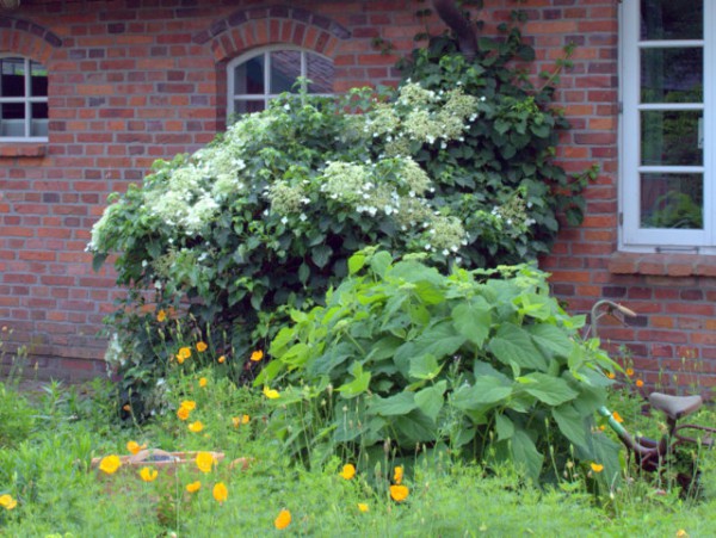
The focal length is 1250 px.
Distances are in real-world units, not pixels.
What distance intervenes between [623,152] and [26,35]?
4.56 metres

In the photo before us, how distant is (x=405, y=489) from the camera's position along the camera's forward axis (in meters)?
3.91

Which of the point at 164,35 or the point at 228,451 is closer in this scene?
the point at 228,451

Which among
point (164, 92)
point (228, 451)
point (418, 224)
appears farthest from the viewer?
point (164, 92)

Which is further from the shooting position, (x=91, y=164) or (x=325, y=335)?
(x=91, y=164)

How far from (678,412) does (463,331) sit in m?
0.97

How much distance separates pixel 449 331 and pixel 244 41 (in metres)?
4.33

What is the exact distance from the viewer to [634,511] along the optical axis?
14.4ft

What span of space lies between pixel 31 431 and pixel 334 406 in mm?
1902

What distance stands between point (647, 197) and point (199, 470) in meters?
4.16

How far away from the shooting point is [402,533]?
391 cm

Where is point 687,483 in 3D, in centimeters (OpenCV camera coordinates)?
(136, 89, 518)

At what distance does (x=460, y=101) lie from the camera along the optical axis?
24.6 feet

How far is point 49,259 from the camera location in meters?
9.34

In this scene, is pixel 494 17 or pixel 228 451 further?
pixel 494 17

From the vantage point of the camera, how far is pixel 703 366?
7488 millimetres

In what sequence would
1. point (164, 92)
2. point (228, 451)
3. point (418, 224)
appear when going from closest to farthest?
point (228, 451)
point (418, 224)
point (164, 92)

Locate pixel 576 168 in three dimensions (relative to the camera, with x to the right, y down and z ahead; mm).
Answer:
(1344, -615, 7703)

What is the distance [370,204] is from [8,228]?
3912 mm

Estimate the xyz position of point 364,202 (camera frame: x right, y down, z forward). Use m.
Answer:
(0.03, -0.36, 6.68)

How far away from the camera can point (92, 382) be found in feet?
29.1

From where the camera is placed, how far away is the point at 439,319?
16.3 feet

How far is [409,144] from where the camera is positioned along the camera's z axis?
291 inches
